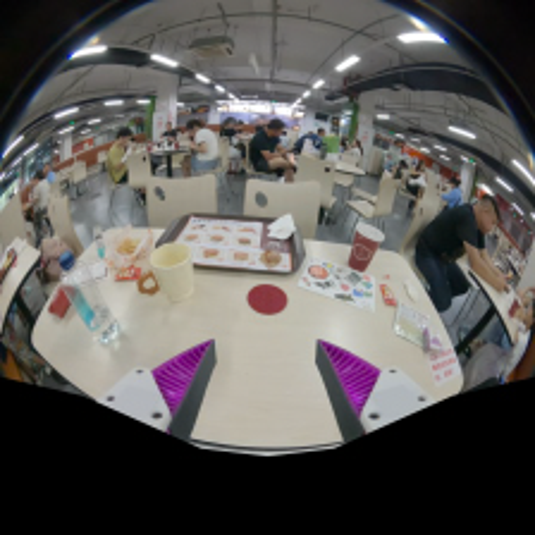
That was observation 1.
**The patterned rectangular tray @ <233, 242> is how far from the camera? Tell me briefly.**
About 615 millimetres.

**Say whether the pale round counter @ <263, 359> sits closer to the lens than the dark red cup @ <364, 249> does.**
yes

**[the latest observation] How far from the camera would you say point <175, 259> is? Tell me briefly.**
440 millimetres, roughly.

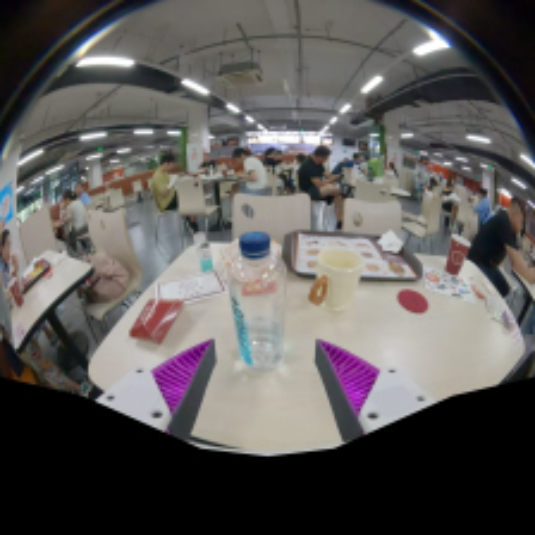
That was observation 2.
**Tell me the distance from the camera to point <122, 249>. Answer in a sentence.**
It's 973 millimetres away.

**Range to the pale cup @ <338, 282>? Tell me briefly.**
365 millimetres, roughly.

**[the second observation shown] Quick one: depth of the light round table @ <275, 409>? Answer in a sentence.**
I'd say 233 millimetres.

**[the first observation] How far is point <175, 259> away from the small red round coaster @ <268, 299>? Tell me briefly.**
Around 231 millimetres.

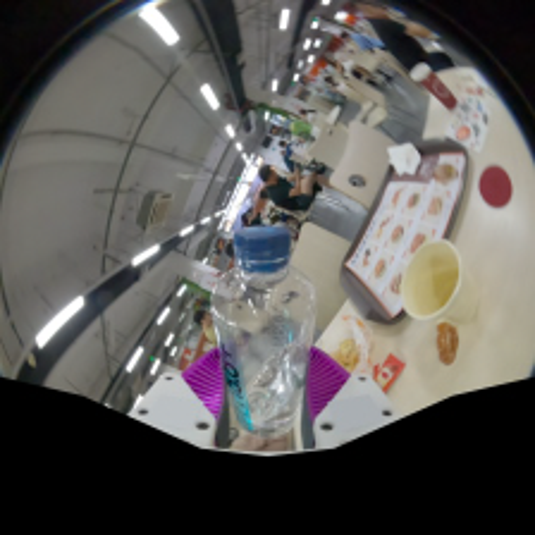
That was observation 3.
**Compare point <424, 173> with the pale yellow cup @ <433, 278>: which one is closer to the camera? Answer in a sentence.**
The pale yellow cup @ <433, 278> is closer.

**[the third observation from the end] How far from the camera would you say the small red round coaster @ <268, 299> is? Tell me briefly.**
About 463 millimetres from the camera.

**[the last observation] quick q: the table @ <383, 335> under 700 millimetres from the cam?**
yes

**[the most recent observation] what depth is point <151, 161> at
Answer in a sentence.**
It's about 3304 millimetres away.

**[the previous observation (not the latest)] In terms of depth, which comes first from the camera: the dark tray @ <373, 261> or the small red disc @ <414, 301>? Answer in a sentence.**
It looks like the small red disc is nearer.

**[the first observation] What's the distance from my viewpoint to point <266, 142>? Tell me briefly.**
About 2180 millimetres.

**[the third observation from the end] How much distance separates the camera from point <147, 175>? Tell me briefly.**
Close to 1756 millimetres.

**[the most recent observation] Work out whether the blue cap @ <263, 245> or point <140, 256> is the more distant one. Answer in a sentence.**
I'd go with point <140, 256>.

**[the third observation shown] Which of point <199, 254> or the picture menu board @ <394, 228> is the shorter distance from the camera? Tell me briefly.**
The picture menu board @ <394, 228>, it seems.

